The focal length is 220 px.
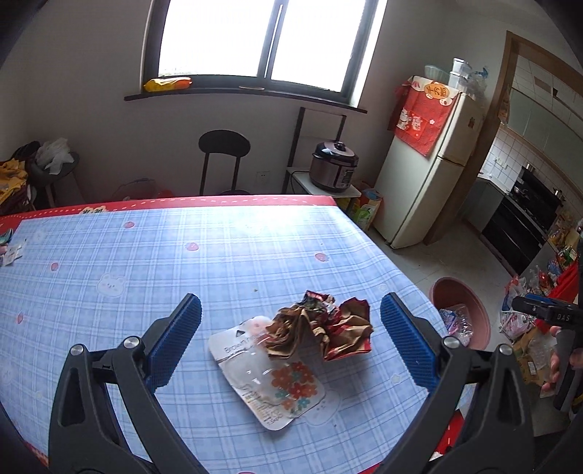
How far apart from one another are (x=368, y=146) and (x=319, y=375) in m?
1.780

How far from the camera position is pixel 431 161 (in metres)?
1.275

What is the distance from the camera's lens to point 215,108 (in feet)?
3.433

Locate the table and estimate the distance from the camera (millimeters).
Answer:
[146,255], 375 millimeters

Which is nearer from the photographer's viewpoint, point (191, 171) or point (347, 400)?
point (347, 400)

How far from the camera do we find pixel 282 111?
123.3cm

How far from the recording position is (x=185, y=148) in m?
1.124

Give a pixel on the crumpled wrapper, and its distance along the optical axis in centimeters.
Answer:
[324, 330], 29.7 centimeters

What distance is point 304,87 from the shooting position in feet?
4.241

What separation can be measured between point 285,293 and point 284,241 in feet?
0.435

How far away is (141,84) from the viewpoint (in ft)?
2.544

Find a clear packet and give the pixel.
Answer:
[270,379]

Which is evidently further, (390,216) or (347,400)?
(390,216)

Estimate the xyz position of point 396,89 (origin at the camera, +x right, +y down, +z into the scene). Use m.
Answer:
(0.828, -1.149, 1.372)

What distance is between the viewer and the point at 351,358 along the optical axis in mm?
309

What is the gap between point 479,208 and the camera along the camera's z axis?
234.9 cm

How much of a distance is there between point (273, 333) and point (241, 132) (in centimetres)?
122.3

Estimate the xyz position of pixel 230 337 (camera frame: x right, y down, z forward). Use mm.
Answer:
(-92, 155, 302)

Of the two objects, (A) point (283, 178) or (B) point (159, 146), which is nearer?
(B) point (159, 146)

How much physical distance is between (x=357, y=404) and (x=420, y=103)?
1.744 metres
